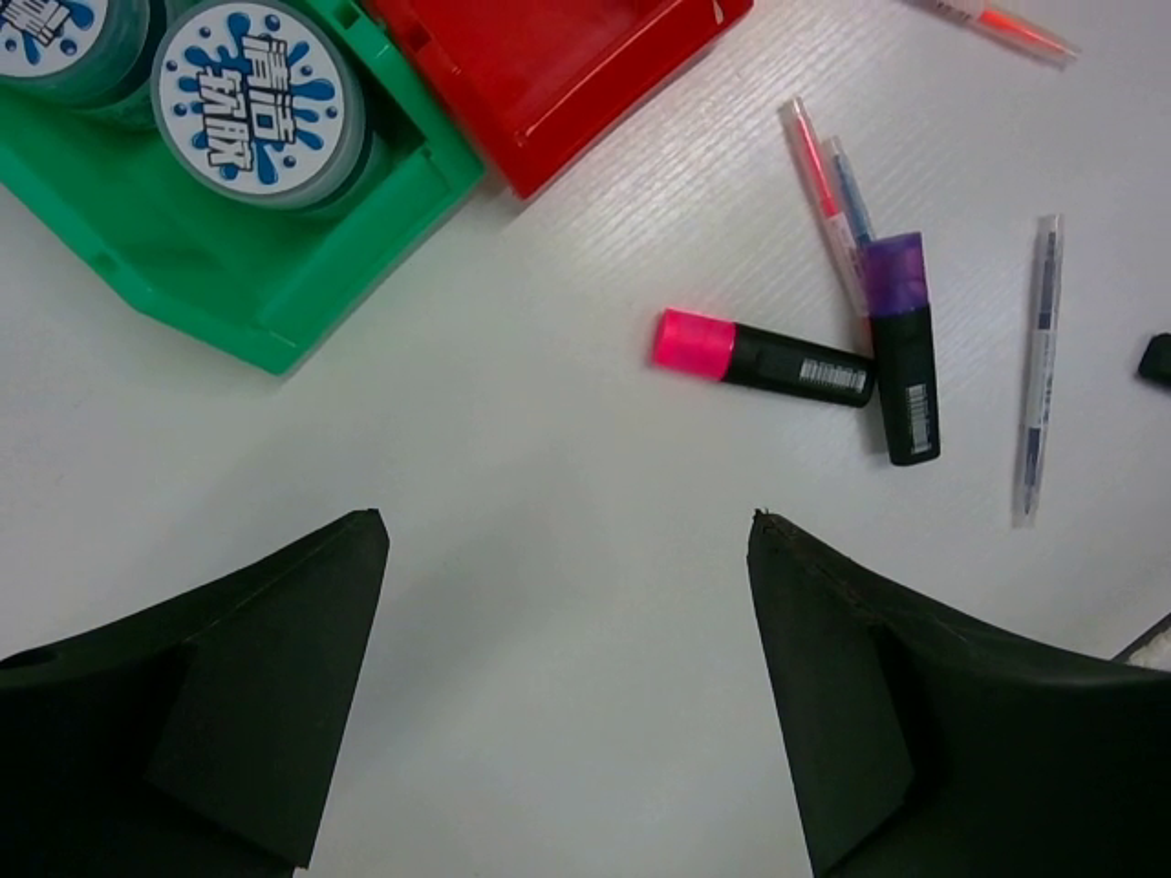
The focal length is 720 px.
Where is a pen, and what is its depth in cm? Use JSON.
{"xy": [1051, 238], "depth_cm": 33.7}
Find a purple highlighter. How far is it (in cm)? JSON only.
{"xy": [897, 273], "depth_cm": 31.1}
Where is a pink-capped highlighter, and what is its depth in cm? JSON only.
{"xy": [701, 346], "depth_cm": 31.8}
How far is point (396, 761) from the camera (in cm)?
35.9
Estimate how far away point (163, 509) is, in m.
0.33
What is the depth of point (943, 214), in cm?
33.2
